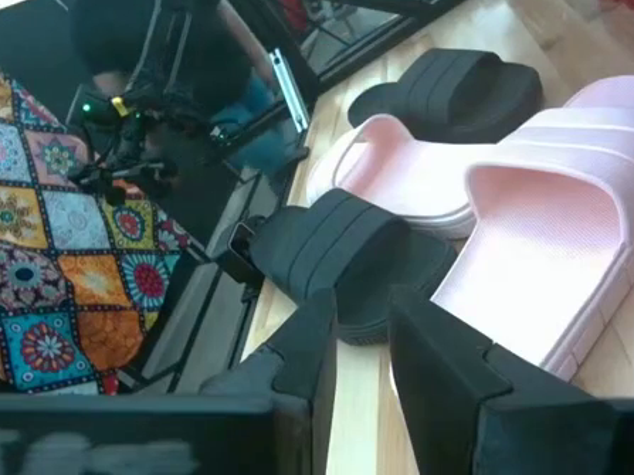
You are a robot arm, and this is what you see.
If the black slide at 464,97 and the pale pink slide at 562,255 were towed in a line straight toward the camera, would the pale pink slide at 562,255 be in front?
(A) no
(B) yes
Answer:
B
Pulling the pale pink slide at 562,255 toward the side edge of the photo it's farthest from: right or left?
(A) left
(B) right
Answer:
A
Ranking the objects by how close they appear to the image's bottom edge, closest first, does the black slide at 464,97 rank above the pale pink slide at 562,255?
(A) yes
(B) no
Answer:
B
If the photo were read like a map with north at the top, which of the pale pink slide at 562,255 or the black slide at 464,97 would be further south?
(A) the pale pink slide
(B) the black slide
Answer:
A
